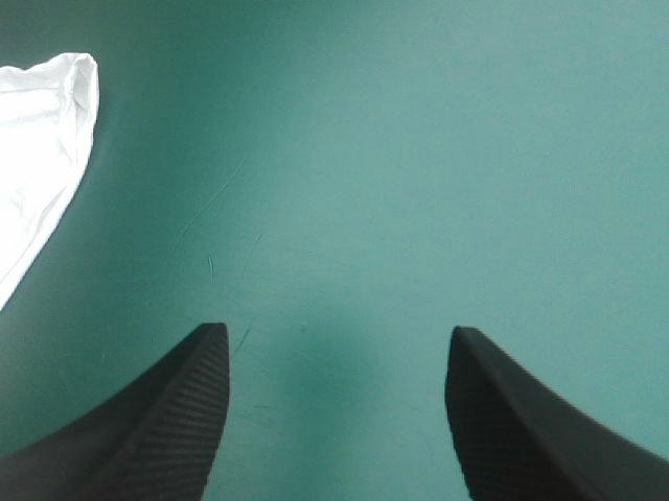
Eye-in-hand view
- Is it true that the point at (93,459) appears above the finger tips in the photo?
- no
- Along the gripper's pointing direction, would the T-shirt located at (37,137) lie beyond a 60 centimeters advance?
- no
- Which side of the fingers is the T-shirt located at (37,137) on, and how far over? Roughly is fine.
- 20 centimeters to the left
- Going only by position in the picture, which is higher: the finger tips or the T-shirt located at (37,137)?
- the T-shirt located at (37,137)
